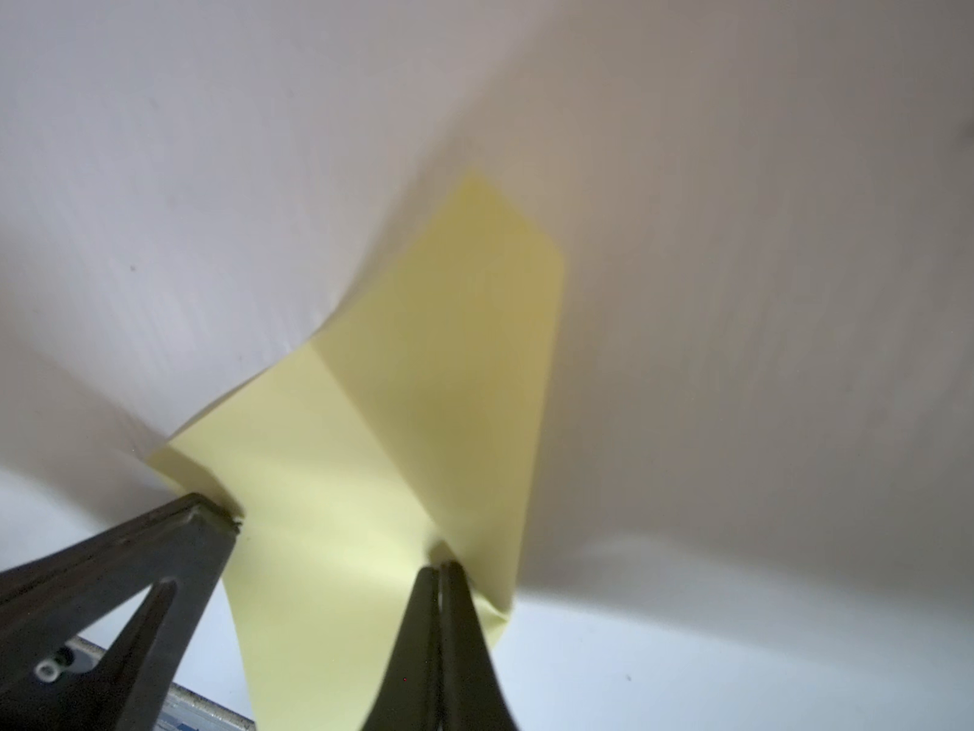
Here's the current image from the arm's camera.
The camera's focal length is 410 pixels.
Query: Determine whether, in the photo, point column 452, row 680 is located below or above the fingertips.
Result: Below.
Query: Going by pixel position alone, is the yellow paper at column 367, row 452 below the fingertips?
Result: No.
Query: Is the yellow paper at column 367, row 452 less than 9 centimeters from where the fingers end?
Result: Yes.
